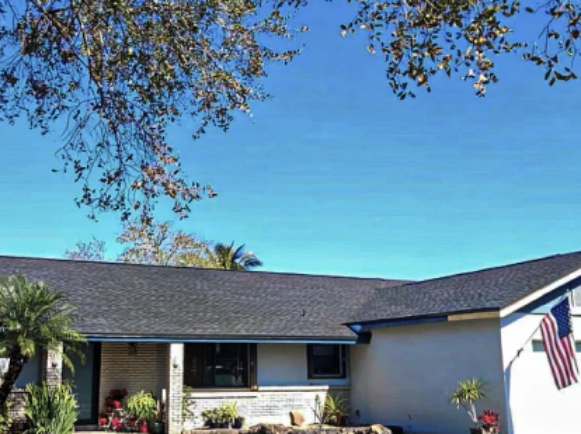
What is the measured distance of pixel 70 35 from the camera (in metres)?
8.94

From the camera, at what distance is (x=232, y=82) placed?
9.06 meters

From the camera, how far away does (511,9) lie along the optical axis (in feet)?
24.3

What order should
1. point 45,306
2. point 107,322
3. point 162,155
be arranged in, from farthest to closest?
1. point 107,322
2. point 45,306
3. point 162,155

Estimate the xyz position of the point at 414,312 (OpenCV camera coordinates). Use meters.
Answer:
(3.60, 2.79, 21.57)

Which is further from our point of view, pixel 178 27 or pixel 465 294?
pixel 465 294

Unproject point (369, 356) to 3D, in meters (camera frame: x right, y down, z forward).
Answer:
(2.46, 4.34, 22.99)

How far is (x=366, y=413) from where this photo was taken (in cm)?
2262

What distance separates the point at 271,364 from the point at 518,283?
7575 mm

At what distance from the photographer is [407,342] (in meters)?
21.5

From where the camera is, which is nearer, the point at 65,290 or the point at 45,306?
the point at 45,306

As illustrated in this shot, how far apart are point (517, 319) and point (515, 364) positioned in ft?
3.66

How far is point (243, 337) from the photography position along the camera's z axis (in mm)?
20952

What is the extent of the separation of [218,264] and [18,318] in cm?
3359

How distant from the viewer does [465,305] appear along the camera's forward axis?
64.8ft

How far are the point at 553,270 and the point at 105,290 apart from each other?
13052 mm

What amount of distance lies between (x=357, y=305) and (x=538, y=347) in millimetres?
8006

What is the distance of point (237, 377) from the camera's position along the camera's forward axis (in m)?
22.2

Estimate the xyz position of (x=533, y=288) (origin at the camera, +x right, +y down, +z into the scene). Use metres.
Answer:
(6.19, 1.84, 19.08)

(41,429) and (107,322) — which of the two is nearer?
(41,429)

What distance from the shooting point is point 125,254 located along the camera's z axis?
49.5 metres

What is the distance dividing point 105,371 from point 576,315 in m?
13.4

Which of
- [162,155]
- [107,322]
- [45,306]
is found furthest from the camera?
[107,322]
